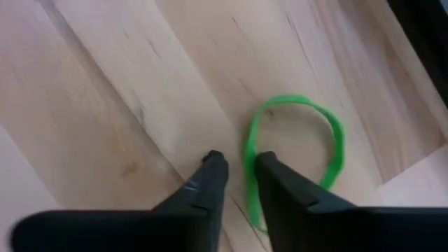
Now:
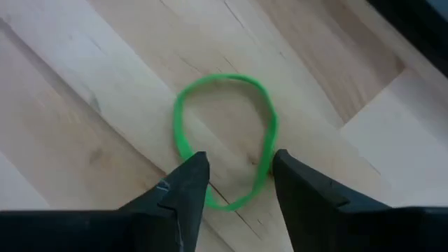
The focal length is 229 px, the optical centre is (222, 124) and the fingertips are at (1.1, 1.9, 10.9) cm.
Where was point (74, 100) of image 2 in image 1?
[119, 107]
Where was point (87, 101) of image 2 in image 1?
[132, 110]
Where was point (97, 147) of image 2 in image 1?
[133, 161]
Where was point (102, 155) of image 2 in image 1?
[137, 169]
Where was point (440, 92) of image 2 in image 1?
out of view
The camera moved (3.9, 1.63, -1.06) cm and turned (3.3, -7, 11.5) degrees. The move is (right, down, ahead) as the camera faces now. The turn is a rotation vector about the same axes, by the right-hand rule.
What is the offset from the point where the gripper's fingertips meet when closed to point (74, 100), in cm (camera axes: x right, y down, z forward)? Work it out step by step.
In image 1: (119, 107)
Lens distortion: small
Without the rotation = (119, 107) rotated by (-3.3, 7, -11.5) degrees = (151, 138)
Parallax in x = 151 - 74 = 77 px
Pixels from centre = 151 - 222 = -71 px
Depth = (focal length · move right - pixels from centre · move ahead) / parallax = (229 · 3.9 - (-71) · (-1.06)) / 77 = (893.1 - 75.26) / 77 = 817.84 / 77 = 10.6 cm
Right of the camera = (x - centre x) · depth / focal length = (74 - 222) · 10.6 / 229 = -6.9 cm
Down from the camera = (y - centre y) · depth / focal length = (100 - 124) · 10.6 / 229 = -1.1 cm
Offset = (right, down, depth) - fingertips = (-6.9, -1.1, 10.6) - (1.1, 1.9, 10.9) = (-8.0, -3.0, -0.3) cm
Would closing now pinch that exact spot? no
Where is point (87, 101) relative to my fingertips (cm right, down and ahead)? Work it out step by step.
In image 1: (132, 110)
Lens distortion: small
Without the rotation = (132, 110) rotated by (-3.3, 7, -11.5) degrees = (163, 138)
Parallax in x = 163 - 87 = 76 px
Pixels from centre = 163 - 222 = -59 px
Depth = (focal length · move right - pixels from centre · move ahead) / parallax = (229 · 3.9 - (-59) · (-1.06)) / 76 = (893.1 - 62.54) / 76 = 830.56 / 76 = 10.9 cm
Right of the camera = (x - centre x) · depth / focal length = (87 - 222) · 10.9 / 229 = -6.4 cm
Down from the camera = (y - centre y) · depth / focal length = (101 - 124) · 10.9 / 229 = -1.1 cm
Offset = (right, down, depth) - fingertips = (-6.4, -1.1, 10.9) - (1.1, 1.9, 10.9) = (-7.5, -3.0, 0.0) cm
Would closing now pinch that exact spot? no
